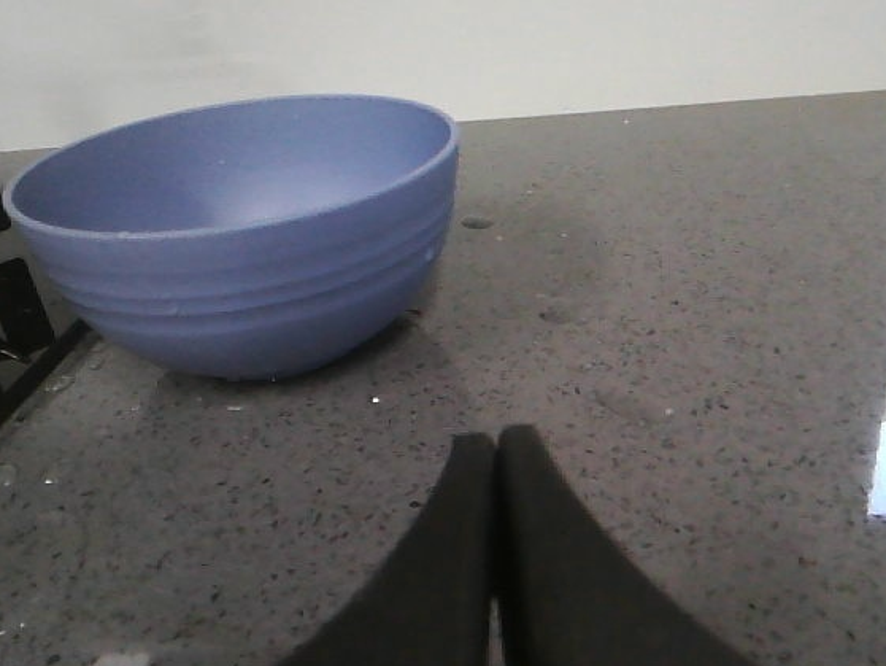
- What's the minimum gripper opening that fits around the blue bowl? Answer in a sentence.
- The estimated width of the blue bowl is 119 mm.
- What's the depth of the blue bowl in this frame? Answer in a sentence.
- The blue bowl is at a depth of 203 mm.
